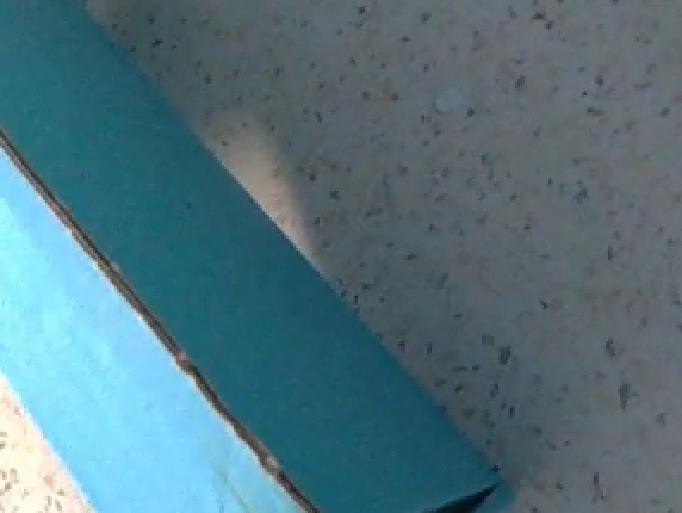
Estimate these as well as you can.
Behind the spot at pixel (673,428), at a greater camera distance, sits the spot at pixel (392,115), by 50 mm.
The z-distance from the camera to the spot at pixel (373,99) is 268 mm.
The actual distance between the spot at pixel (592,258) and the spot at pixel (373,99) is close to 78 mm.
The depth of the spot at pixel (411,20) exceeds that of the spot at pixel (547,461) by 45 mm.
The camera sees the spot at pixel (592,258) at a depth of 233 mm.
